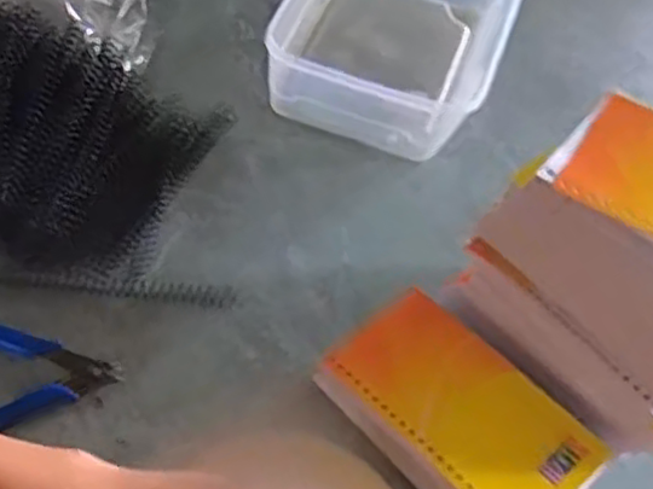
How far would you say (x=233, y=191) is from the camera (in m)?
0.58

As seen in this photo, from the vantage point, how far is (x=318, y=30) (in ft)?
2.31

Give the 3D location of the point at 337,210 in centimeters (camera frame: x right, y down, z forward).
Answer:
(0.4, -2.4, 59.8)

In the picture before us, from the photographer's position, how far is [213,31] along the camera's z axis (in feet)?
2.28

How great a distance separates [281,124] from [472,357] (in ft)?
0.82

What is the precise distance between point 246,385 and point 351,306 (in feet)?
0.32

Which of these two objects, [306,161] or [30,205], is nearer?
[30,205]

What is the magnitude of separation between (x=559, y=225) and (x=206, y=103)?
295 millimetres

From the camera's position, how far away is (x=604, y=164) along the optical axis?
0.43 metres

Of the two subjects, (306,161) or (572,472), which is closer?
(572,472)

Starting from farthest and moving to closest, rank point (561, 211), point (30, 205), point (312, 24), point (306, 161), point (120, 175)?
point (312, 24) > point (306, 161) > point (120, 175) > point (30, 205) > point (561, 211)

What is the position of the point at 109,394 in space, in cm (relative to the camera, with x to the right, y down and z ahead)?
(-13.3, 9.3, 46.7)

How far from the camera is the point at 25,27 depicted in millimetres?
533

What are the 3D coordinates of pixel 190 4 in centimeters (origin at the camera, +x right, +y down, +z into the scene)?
(-12.5, -21.8, 71.5)

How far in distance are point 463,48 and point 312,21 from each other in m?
0.13

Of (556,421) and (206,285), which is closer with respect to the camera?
(556,421)

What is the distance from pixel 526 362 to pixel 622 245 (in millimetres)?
95

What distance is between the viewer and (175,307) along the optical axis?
20.21 inches

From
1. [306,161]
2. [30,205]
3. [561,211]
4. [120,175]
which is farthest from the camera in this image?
[306,161]

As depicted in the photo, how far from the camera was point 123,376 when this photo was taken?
0.47m

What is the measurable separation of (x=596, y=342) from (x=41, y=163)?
1.126ft

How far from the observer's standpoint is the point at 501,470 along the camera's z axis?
0.44 metres

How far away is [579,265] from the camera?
1.448 feet
